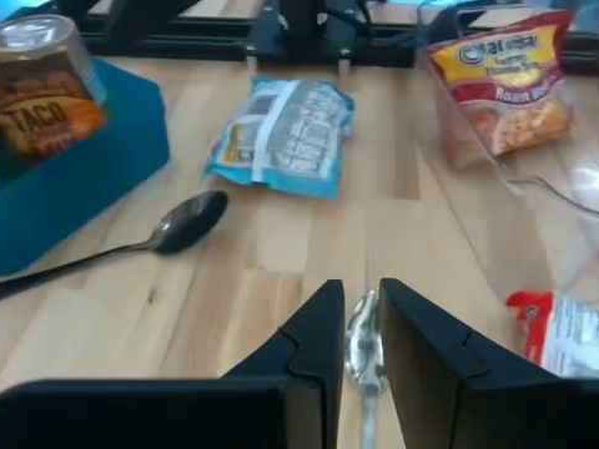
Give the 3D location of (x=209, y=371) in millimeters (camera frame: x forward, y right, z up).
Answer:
(250, -55, -90)

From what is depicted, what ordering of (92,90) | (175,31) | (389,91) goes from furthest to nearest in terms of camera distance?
1. (175,31)
2. (389,91)
3. (92,90)

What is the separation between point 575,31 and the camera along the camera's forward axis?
0.434m

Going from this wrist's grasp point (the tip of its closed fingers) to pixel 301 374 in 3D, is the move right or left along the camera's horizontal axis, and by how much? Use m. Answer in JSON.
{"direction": "left", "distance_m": 0.018}

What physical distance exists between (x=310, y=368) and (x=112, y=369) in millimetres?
236

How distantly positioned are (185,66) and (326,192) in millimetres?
288

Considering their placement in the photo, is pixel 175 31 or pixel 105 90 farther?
pixel 175 31

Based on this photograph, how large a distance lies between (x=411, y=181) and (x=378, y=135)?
6.9 centimetres

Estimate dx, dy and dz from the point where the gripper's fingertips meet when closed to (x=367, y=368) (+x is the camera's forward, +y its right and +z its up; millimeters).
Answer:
(120, 21, -63)

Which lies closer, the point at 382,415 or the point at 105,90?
the point at 382,415

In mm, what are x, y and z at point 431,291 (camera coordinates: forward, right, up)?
(275, 92, -47)

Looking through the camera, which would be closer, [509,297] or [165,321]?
[509,297]

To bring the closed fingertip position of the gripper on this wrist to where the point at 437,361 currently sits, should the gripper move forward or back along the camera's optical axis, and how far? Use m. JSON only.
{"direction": "back", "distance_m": 0.044}

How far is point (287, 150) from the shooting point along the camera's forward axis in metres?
0.326

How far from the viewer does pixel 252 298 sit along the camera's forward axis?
281mm

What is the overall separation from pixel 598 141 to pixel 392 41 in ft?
0.802

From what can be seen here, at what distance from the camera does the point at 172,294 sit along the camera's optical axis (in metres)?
0.287

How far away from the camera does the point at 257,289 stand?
28.5cm

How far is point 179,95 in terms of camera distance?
45.4 cm

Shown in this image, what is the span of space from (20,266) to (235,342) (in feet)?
0.563

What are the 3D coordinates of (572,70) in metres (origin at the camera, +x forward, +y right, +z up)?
(0.442, 0.315, 0.178)

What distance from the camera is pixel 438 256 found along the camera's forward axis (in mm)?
294

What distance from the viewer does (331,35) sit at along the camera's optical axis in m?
0.473

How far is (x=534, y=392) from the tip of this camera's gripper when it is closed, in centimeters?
6.9

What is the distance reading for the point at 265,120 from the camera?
34.1cm

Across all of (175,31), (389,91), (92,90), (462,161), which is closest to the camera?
(92,90)

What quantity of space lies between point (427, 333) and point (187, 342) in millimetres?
221
